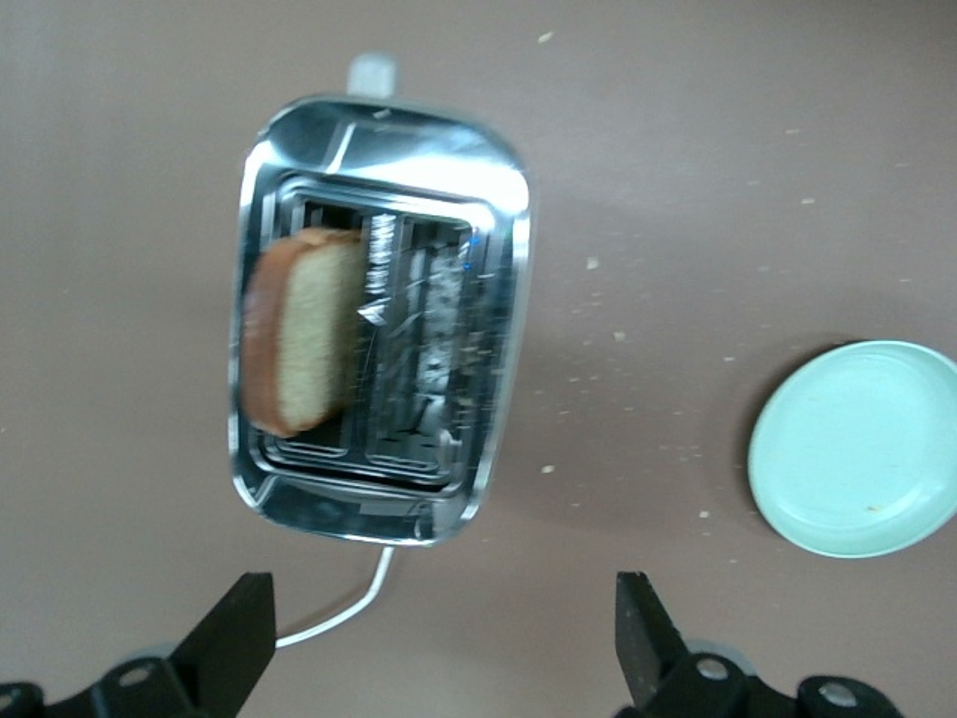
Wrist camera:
Of the two, the bread slice and the green plate, which one is farther back?
A. the bread slice B. the green plate
Answer:
B
Tell me how long the bread slice is, end to end.
A. 0.108 m B. 0.196 m
Answer:
A
The green plate @ (853, 459) is how far from the bread slice @ (304, 292)?
A. 1.040 m B. 0.493 m
Answer:
B
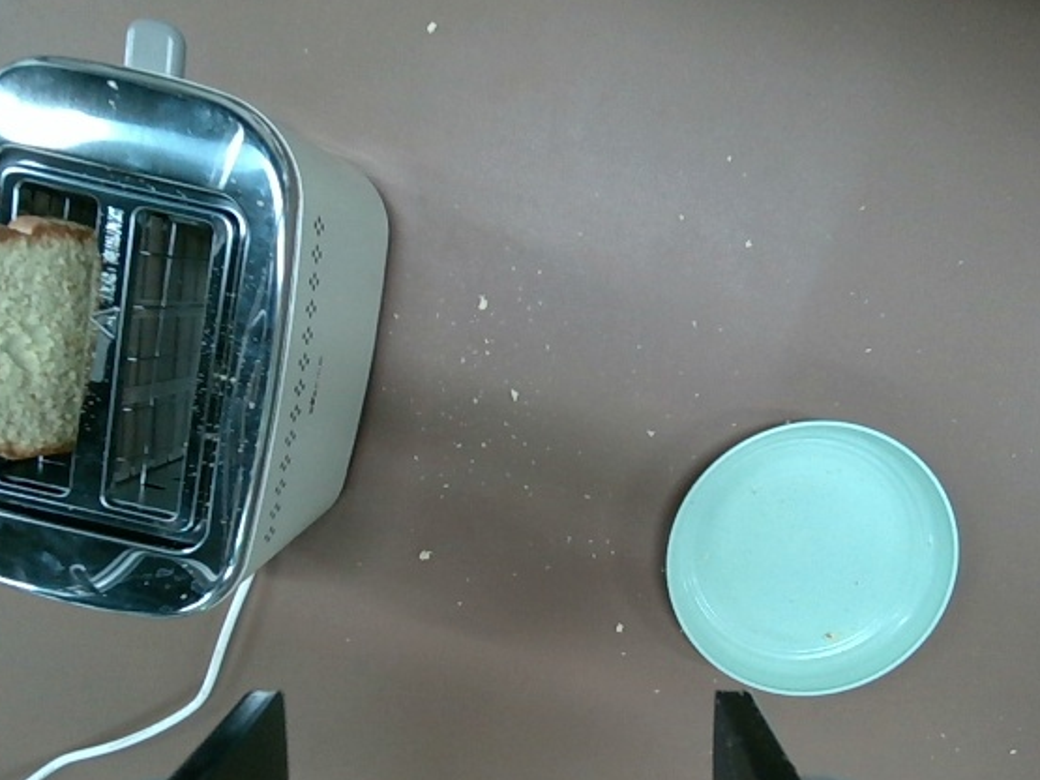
Of the two, the toaster and the crumb-dotted blue plate, which one is farther back?
A. the crumb-dotted blue plate B. the toaster
Answer:
A
The crumb-dotted blue plate @ (814, 546) is how far from the slice @ (19, 282)?
A. 0.485 m B. 0.325 m
Answer:
A
